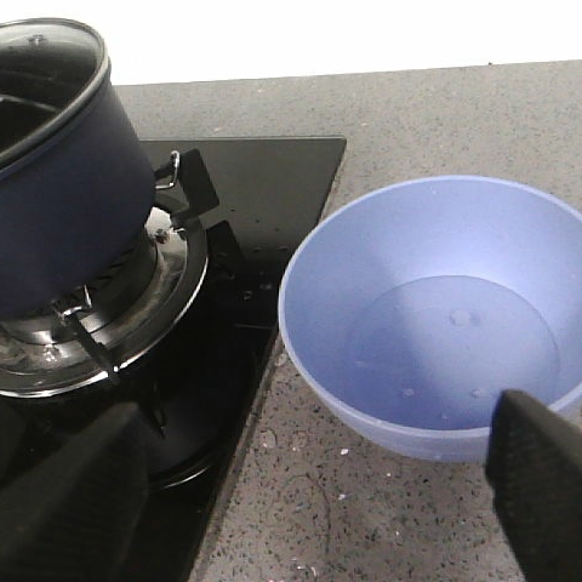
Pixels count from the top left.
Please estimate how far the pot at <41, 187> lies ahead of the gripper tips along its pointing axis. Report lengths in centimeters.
17.4 centimeters
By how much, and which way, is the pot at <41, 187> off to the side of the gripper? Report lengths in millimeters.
125 millimeters left
